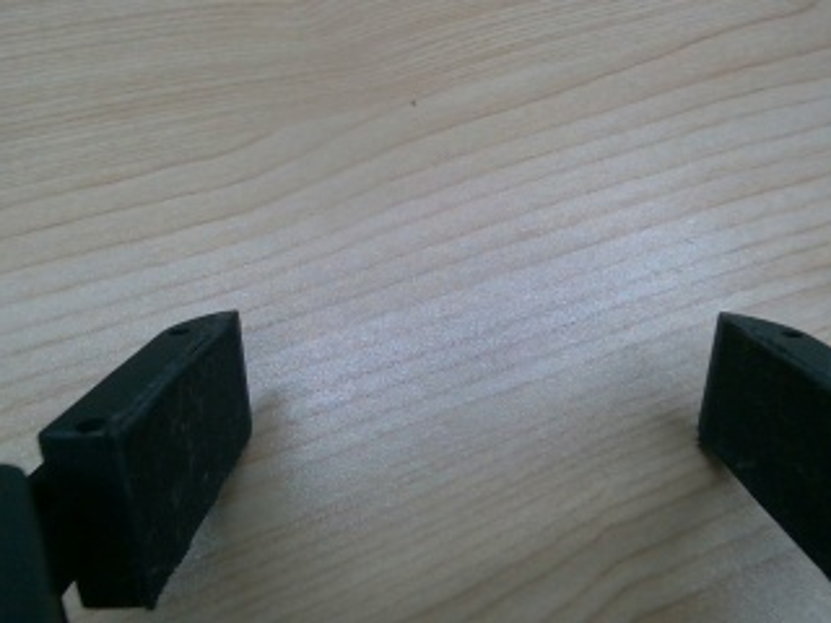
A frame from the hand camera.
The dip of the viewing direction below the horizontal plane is 62 deg.
